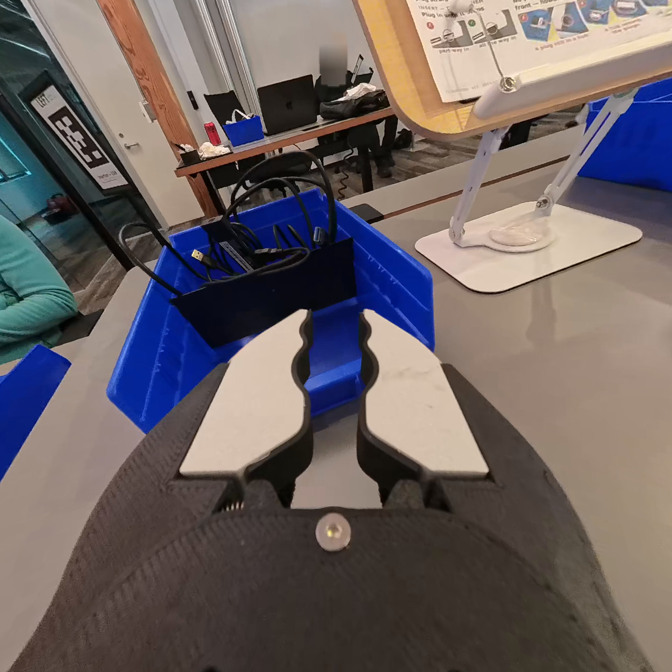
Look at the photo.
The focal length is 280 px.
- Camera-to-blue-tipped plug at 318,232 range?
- 25.3 centimetres.
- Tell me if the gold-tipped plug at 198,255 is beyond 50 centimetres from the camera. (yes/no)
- no
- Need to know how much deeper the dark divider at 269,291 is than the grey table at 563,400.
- Approximately 9.3 centimetres.
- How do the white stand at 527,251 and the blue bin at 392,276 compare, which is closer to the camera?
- It looks like the blue bin is nearer.
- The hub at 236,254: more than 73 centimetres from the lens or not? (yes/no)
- no
